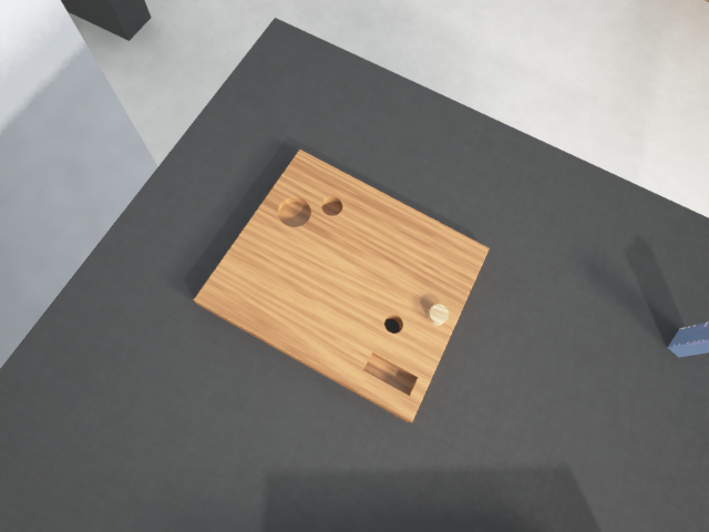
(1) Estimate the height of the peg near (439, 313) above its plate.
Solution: 0.7 cm.
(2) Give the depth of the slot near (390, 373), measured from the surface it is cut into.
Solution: 1.1 cm.
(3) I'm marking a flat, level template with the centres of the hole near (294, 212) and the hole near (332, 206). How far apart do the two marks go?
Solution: 2.9 cm.
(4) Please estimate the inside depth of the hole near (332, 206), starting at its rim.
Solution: 1.0 cm.
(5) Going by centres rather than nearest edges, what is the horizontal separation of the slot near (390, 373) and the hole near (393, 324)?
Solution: 3.5 cm.
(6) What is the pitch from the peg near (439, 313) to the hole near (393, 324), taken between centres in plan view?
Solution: 3.2 cm.
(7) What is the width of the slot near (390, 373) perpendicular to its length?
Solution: 1.4 cm.
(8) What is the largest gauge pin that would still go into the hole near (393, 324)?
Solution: 1.4 cm.
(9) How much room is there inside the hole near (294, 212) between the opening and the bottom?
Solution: 0.7 cm.
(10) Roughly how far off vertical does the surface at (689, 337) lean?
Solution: 0 degrees.
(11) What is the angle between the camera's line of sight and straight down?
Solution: 20 degrees.
